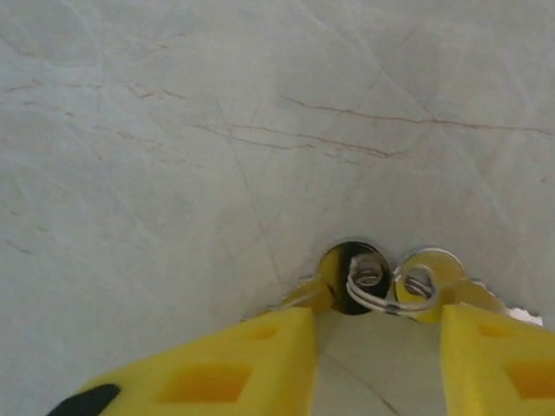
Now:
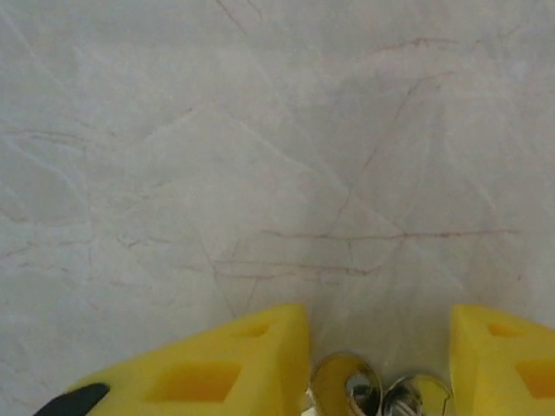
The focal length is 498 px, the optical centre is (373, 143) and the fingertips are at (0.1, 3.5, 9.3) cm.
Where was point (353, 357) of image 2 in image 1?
[366, 240]
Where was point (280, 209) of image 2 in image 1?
[306, 77]
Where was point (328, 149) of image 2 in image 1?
[365, 20]
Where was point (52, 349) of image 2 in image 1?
[51, 195]
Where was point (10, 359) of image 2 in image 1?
[6, 200]
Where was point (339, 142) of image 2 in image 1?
[378, 14]
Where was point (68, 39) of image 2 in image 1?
out of view
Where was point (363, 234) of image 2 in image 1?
[390, 115]
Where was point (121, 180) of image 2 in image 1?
[140, 24]
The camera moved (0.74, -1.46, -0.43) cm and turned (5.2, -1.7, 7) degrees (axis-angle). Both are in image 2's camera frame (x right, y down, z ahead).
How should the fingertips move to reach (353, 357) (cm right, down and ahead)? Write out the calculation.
Same point in image 1: (366, 240)
Lens distortion: small
Corrected for the turn = (366, 240) rotated by (-5.2, 1.7, -7) degrees = (396, 287)
Shift in y = 287 − 357 = -70 px
Pixels from centre = 287 − 143 = 144 px
Depth = (focal length × move down − pixels from centre × move ahead) ÷ shift = (498 × (-1.46) − 144 × (-0.43)) ÷ (-70) = (-727.08 − (-61.92)) ÷ (-70) = -665.16 ÷ (-70) = 9.5 cm
Right of the camera = (x − centre x) × depth ÷ focal length = (353 − 373) × 9.5 ÷ 498 = -0.4 cm
Down from the camera = (y − centre y) × depth ÷ focal length = (357 − 143) × 9.5 ÷ 498 = 4.1 cm
Offset = (right, down, depth) − fingertips = (-0.4, 4.1, 9.5) − (0.1, 3.5, 9.3) = (-0.5, 0.6, 0.2) cm
If I closed now, would that point be between the fingertips? yes
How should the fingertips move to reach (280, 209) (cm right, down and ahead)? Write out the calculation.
Same point in image 1: (306, 77)
Lens distortion: small
Corrected for the turn = (306, 77) rotated by (-5.2, 1.7, -7) degrees = (317, 130)
Shift in y = 130 − 209 = -79 px
Pixels from centre = 130 − 143 = -13 px
Depth = (focal length × move down − pixels from centre × move ahead) ÷ shift = (498 × (-1.46) − (-13) × (-0.43)) ÷ (-79) = (-727.08 − 5.59) ÷ (-79) = -732.67 ÷ (-79) = 9.3 cm
Right of the camera = (x − centre x) × depth ÷ focal length = (280 − 373) × 9.3 ÷ 498 = -1.7 cm
Down from the camera = (y − centre y) × depth ÷ focal length = (209 − 143) × 9.3 ÷ 498 = 1.2 cm
Offset = (right, down, depth) − fingertips = (-1.7, 1.2, 9.3) − (0.1, 3.5, 9.3) = (-1.8, -2.3, 0.0) cm
If I closed now, would that point be between the fingertips? no
